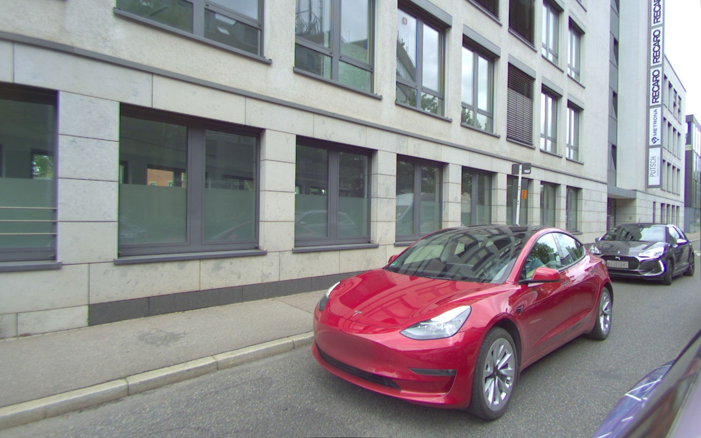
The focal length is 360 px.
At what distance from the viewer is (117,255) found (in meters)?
4.78

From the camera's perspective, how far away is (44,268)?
4242 mm

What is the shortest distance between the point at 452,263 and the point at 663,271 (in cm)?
705

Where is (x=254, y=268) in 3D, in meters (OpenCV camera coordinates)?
(-1.50, 0.85, 5.94)

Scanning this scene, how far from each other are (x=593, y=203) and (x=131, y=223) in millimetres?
19271

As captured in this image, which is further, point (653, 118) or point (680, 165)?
point (680, 165)

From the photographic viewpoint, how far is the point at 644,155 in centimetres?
2436

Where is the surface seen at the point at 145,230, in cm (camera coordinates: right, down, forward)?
(-283, 21, 512)

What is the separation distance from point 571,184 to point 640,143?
12.7 m

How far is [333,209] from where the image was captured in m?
7.26

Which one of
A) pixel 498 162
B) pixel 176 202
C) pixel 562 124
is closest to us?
pixel 176 202

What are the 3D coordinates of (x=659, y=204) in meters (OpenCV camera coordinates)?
(24.07, -0.77, 27.77)

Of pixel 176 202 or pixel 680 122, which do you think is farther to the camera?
pixel 680 122

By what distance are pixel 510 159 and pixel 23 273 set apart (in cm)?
1205

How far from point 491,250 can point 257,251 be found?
12.3 ft

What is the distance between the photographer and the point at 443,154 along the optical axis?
9.35 metres

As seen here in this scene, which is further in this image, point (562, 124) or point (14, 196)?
point (562, 124)

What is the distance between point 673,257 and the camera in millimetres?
8615

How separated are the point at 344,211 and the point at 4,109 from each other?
5919 millimetres

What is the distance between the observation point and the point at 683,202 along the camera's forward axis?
1391 inches

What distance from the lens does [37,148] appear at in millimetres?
4398

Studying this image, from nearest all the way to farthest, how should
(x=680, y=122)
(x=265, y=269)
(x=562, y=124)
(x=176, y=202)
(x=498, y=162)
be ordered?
(x=176, y=202), (x=265, y=269), (x=498, y=162), (x=562, y=124), (x=680, y=122)

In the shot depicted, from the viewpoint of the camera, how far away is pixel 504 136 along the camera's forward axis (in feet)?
37.7
